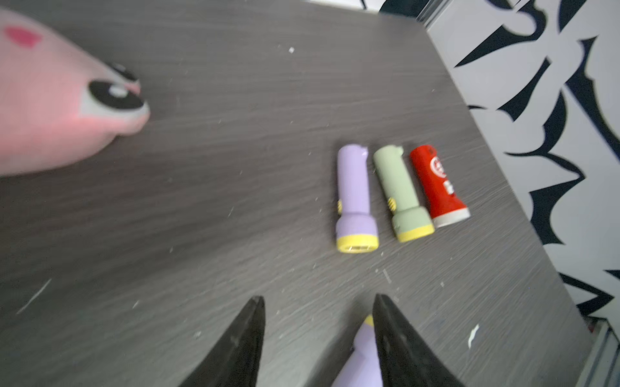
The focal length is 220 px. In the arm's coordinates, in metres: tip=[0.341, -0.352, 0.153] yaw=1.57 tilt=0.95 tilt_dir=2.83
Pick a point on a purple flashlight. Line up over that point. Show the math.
Purple flashlight: pixel (356, 226)
Going straight down, the gripper lands at: (261, 297)
Offset right in the picture ~ 0.084 m
Offset up in the picture ~ 0.063 m
Picture right, in the arm's axes = (cos(yaw), sin(yaw)) = (cos(1.57), sin(1.57)) = (0.001, 1.000)
Picture up, in the arm's axes = (-sin(yaw), cos(yaw)) = (-1.000, 0.001)
Move = offset right * picture right + offset up * picture up = 0.084 * (0.001, 1.000) + 0.063 * (-1.000, 0.001) = (-0.063, 0.084) m
Target = tip + move = (0.341, -0.352) + (-0.063, 0.084) = (0.278, -0.268) m
Distance to move = sqrt((-0.063)**2 + 0.084**2) = 0.105 m
Lined up to begin with (within 0.02 m)? 0.105 >= 0.02, so no
